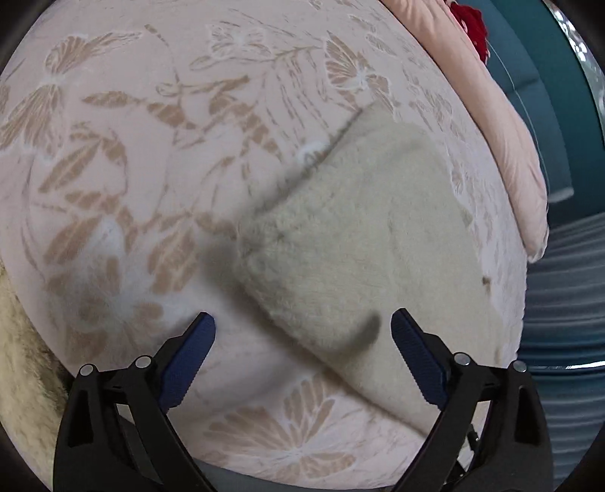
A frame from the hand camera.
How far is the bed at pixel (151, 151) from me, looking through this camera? 3.9 inches
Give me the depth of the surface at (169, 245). 4.0 inches
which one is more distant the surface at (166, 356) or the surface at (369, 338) the surface at (369, 338)
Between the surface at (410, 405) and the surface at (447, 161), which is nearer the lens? the surface at (410, 405)
